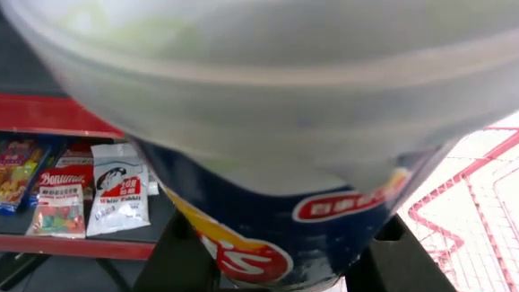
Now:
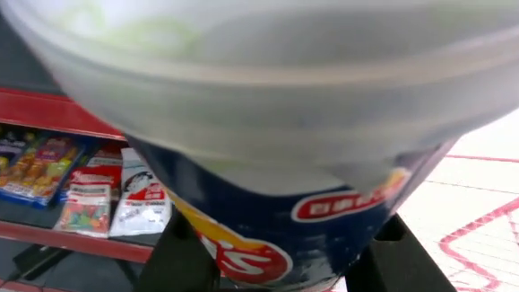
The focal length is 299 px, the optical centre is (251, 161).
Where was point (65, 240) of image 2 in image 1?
[40, 244]
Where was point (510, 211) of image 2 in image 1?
[468, 175]
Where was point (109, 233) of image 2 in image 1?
[86, 232]
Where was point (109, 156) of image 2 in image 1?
[78, 155]
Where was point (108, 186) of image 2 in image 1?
[79, 186]
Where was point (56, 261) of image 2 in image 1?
[34, 268]
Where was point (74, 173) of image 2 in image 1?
[43, 176]
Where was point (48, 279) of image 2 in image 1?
[26, 287]
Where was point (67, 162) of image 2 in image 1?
[33, 164]
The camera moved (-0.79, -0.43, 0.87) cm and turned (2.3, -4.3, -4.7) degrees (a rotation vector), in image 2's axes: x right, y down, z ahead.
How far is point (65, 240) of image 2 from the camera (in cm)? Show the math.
Match in image 1: (40, 244)
Lens distortion: small
Without the rotation = (40, 244) rotated by (-2.3, 4.3, 4.7) degrees = (64, 237)
Disparity in y = 237 - 240 = -3 px, too small to triangulate
Depth by eye: about 69.2 cm
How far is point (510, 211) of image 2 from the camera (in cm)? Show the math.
Match in image 1: (468, 175)
Lens distortion: small
Without the rotation = (468, 175) rotated by (-2.3, 4.3, 4.7) degrees = (503, 208)
Disparity in x = 503 - 510 = -7 px, too small to triangulate
Depth by eye: about 66.6 cm
